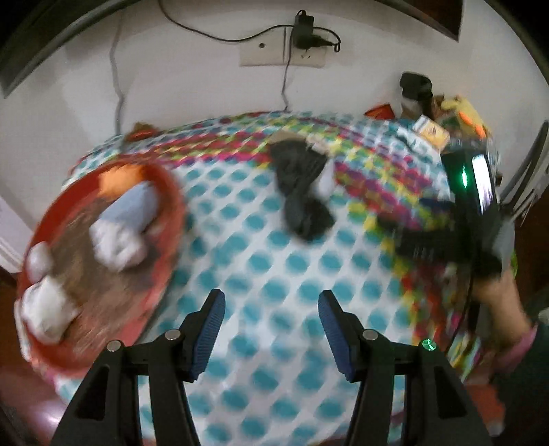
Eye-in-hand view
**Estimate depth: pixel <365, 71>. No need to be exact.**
Approx. 13 inches

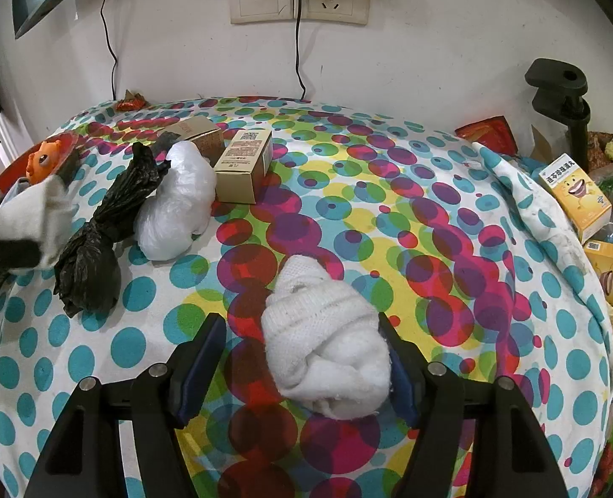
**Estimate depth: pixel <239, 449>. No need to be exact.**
Approx. 3 inches

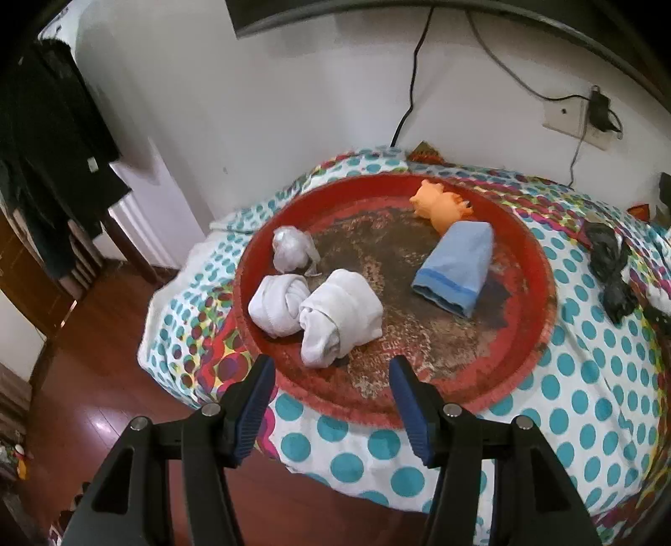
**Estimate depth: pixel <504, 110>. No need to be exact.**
Approx. 11 inches

